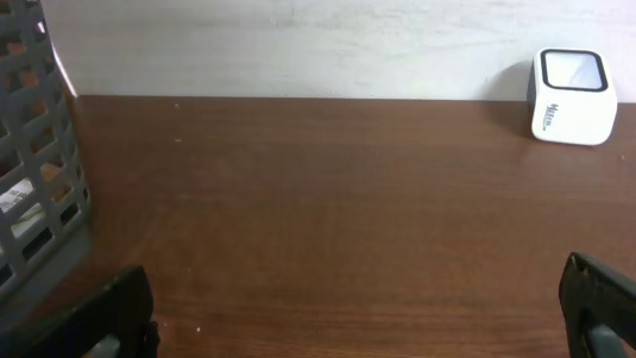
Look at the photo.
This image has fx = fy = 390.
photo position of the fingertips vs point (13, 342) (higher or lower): higher
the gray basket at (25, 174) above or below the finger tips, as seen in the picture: above
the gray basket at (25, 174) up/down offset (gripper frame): down by 6.0 cm
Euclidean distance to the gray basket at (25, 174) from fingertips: 27.8 cm
